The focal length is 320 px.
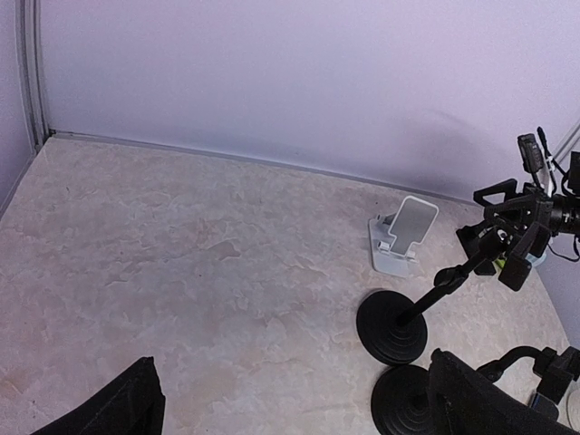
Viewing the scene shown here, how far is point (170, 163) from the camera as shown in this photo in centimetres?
49.0

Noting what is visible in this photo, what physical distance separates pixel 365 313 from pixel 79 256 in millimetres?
376

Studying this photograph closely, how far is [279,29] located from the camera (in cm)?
41.8

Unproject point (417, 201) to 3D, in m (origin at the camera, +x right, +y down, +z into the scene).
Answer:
(0.184, -0.024, 0.442)

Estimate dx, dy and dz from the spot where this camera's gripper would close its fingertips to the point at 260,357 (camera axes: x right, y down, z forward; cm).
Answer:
(-3.5, 10.6, 24.2)

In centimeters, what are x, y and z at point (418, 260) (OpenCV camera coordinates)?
(22.2, 7.4, 52.7)

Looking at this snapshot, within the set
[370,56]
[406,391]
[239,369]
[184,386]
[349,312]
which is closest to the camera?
[184,386]

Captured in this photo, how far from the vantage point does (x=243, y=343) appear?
1.115 feet

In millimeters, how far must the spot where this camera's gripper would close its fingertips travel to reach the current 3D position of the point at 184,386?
253

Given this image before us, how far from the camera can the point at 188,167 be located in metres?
0.497

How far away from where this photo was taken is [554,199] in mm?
347

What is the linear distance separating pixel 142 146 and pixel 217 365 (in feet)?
1.307

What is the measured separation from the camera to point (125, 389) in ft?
0.235

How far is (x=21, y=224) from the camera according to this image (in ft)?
1.065

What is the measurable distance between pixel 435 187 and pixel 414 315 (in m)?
0.433

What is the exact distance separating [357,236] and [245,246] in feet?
0.629

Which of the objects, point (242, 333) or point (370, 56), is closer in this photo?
point (242, 333)

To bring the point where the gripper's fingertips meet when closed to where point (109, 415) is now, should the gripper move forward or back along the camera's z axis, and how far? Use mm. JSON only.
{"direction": "back", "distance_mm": 33}

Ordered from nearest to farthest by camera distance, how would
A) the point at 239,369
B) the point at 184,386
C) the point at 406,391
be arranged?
the point at 184,386
the point at 239,369
the point at 406,391

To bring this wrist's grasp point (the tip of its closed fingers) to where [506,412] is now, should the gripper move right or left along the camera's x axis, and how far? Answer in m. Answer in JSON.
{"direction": "right", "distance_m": 0.049}

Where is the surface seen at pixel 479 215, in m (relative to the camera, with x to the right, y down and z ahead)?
(0.482, -0.007, 0.721)

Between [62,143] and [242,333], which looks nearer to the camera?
[242,333]

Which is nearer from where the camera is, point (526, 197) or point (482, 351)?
point (526, 197)

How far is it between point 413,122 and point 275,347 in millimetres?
475

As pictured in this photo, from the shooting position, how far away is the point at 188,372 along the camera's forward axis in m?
0.297

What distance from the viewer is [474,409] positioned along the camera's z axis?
6.4cm

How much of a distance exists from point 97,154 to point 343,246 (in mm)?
424
